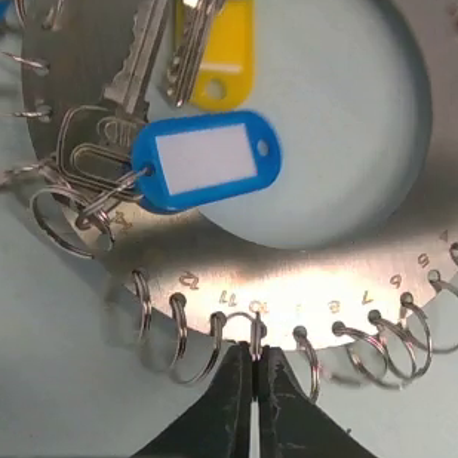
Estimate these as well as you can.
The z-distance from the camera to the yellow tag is 16.1 cm.
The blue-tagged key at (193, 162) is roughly 2.3 cm across.
